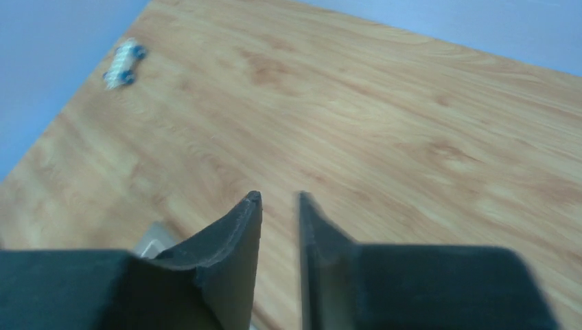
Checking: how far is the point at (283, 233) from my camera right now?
Depth: 15.5in.
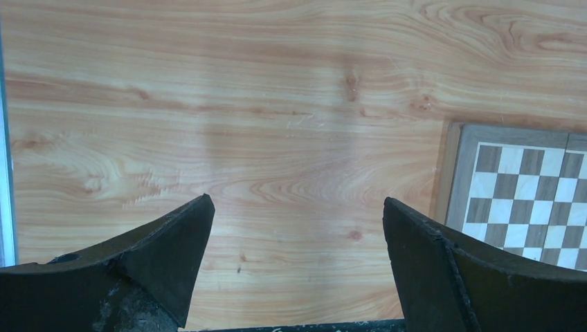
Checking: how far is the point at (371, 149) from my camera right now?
Depth: 13.3in.
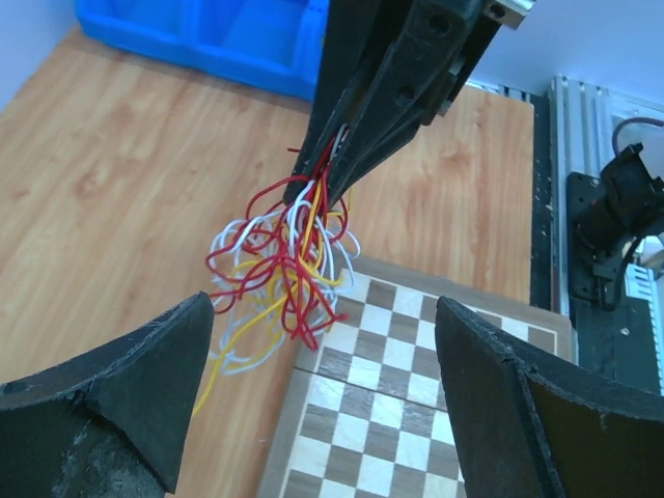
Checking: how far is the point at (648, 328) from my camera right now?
Depth: 21.5in.
